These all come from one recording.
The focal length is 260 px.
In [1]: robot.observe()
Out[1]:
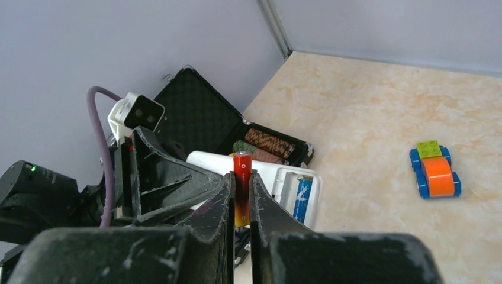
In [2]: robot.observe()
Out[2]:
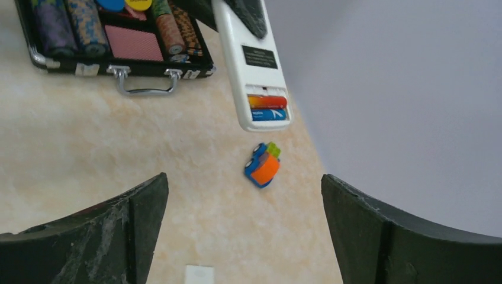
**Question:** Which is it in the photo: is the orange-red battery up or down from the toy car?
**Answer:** up

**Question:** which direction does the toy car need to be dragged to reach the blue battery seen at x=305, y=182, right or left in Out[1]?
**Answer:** left

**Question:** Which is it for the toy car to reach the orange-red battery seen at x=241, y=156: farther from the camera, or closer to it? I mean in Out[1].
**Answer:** closer

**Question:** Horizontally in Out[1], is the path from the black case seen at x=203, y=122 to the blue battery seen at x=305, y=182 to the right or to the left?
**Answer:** right

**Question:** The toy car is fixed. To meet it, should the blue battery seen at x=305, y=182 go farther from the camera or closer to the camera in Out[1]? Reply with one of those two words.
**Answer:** farther

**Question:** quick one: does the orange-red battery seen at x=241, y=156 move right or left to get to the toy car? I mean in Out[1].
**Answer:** right

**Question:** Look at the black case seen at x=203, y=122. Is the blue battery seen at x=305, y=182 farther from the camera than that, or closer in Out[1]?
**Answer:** closer

